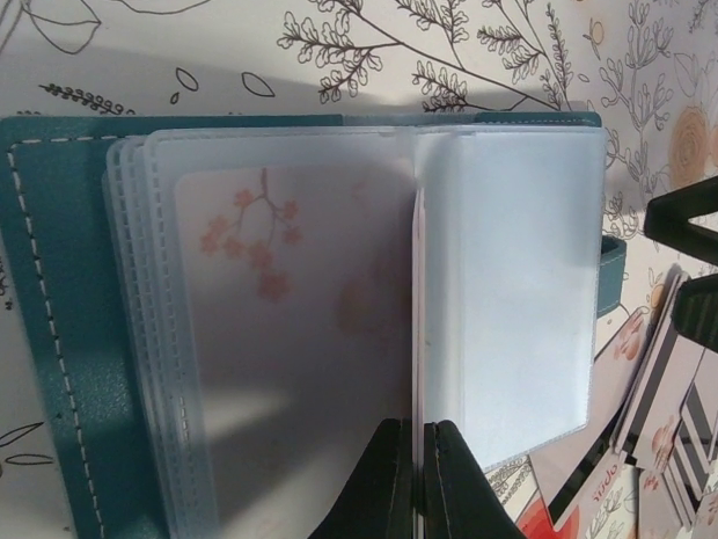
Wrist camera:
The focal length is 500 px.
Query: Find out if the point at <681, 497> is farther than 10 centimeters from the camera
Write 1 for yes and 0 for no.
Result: 1
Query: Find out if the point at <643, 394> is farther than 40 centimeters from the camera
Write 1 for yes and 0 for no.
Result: 0
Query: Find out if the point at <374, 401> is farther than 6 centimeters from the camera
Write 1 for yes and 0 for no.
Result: 1
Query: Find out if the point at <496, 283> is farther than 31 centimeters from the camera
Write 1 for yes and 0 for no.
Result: 0
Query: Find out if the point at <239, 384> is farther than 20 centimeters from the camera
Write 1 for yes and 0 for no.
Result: 0
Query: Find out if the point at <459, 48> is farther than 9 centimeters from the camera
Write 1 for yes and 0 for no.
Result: 1
